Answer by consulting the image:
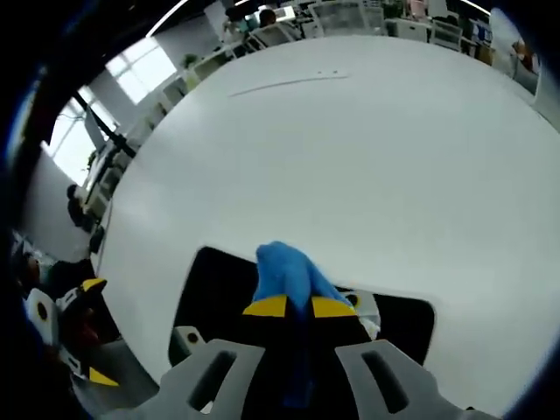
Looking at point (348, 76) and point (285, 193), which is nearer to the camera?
point (285, 193)

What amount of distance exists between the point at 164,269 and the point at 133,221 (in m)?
0.19

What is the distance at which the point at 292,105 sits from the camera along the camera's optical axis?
269 millimetres

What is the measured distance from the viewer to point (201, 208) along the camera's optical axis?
0.722 ft

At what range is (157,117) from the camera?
3.15 metres

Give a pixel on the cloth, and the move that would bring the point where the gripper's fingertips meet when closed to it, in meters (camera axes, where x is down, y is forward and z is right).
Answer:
[281, 270], offset (-0.019, -0.013, -0.017)

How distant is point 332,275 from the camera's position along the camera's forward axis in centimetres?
13.9

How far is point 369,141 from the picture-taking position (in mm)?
188

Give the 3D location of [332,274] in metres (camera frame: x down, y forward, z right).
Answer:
(0.048, 0.139, 0.034)

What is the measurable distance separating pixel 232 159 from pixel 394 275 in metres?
0.24

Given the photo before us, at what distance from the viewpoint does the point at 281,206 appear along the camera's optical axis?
183 millimetres

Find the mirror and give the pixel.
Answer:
(214,280)

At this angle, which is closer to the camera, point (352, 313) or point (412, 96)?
point (352, 313)

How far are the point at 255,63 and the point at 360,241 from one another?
0.75 m

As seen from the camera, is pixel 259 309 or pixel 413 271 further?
pixel 413 271

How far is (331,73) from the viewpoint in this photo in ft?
0.99

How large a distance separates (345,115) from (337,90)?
0.09 metres

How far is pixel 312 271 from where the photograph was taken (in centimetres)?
11.5

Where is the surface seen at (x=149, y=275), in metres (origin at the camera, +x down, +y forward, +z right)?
(0.090, 0.202, -0.207)
